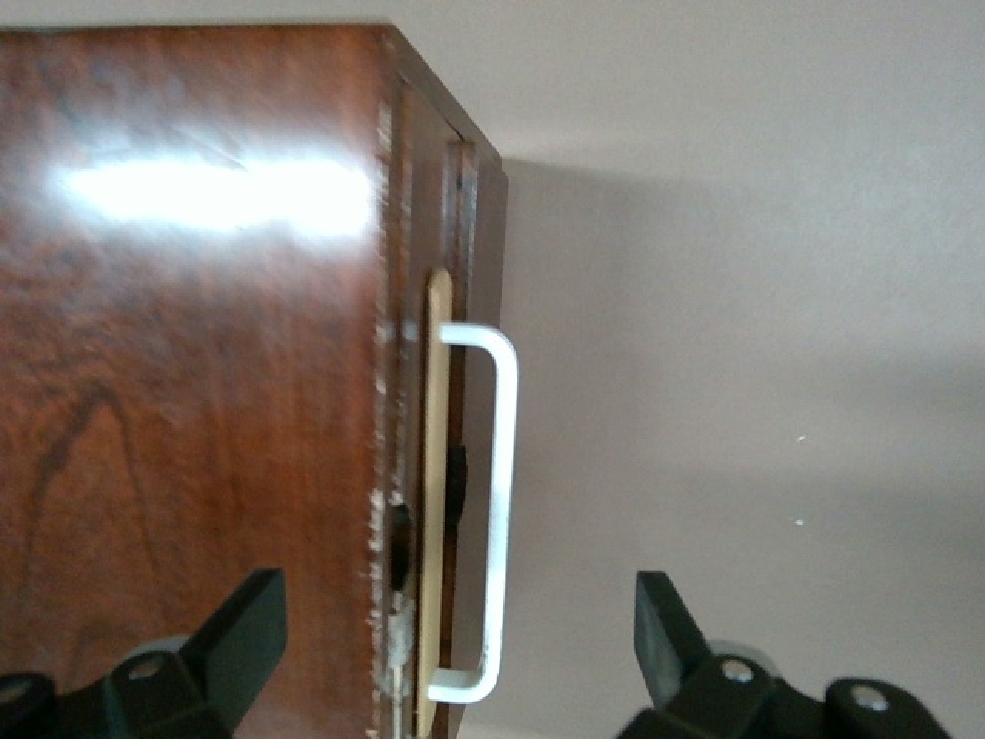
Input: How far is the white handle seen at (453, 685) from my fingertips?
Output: 11.7cm
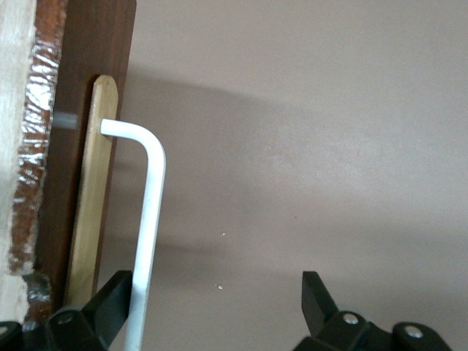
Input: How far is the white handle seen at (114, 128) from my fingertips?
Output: 10.3cm
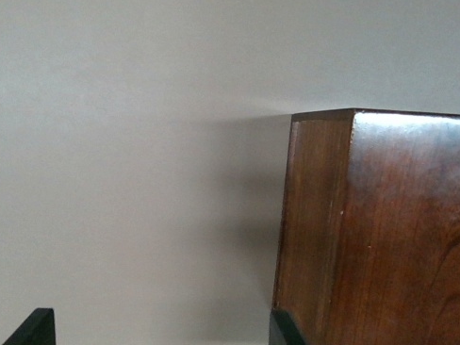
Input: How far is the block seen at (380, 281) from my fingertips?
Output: 35.0cm
